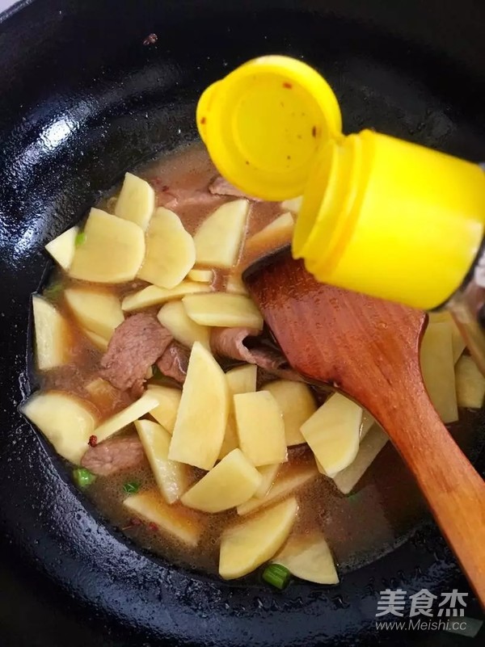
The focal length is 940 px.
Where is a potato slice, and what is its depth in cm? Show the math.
Position in the image: (200, 411)
Endpoints: (196, 466), (207, 350)
Size in the image = √((207 - 196)² + (466 - 350)²) = 117 px
True size ≈ 5.2 cm
Distance from the camera = focal length · true size / size in the image = 940 · 5.2 / 117 = 41.8 cm
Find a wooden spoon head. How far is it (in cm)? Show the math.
Position in the image: (337, 331)
Endpoints: (245, 271), (419, 380)
Size in the image = √((419 - 245)² + (380 - 271)²) = 205 px
True size ≈ 8.8 cm
Distance from the camera = focal length · true size / size in the image = 940 · 8.8 / 205 = 40.4 cm
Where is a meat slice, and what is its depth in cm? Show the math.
Position in the image: (134, 350)
Endpoints: (112, 384), (155, 317)
Size in the image = √((155 - 112)² + (384 - 317)²) = 80 px
True size ≈ 3.8 cm
Distance from the camera = focal length · true size / size in the image = 940 · 3.8 / 80 = 44.6 cm
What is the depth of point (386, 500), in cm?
43.7
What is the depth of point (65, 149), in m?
0.47
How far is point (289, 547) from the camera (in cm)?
43.0
